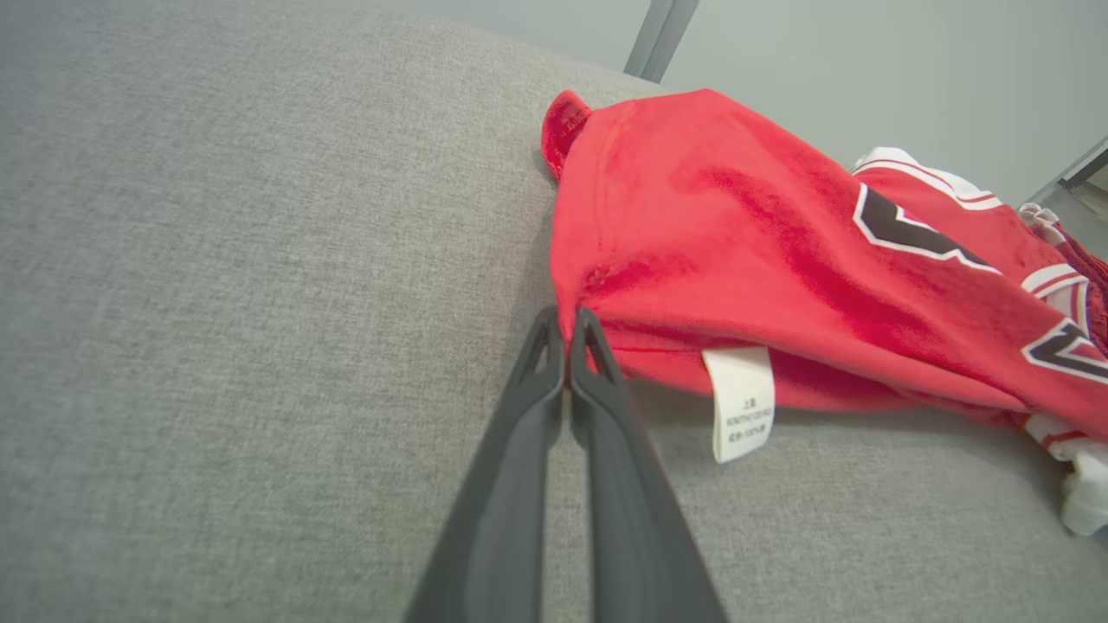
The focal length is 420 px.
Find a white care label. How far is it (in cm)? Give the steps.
Position in the image: (740, 370)
Edge pixels: (735, 349), (747, 453)
Apparent span = √((747 - 735)² + (453 - 349)²) = 105 px
Real span ≈ 3.2 cm
Distance = focal length · real span / apparent span = 420 · 3.2 / 105 = 12.8 cm
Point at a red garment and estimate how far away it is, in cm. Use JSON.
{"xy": [729, 247], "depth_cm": 15.8}
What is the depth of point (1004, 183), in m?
0.893
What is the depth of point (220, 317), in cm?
12.2
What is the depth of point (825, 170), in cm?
18.2
